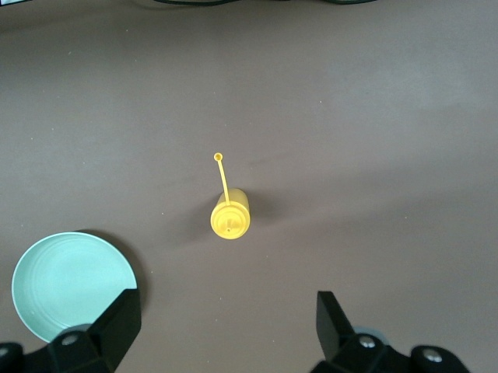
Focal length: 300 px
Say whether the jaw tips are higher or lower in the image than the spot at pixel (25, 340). higher
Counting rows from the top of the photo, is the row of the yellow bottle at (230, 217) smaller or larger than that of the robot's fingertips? smaller
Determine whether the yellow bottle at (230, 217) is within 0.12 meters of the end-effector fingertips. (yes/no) no
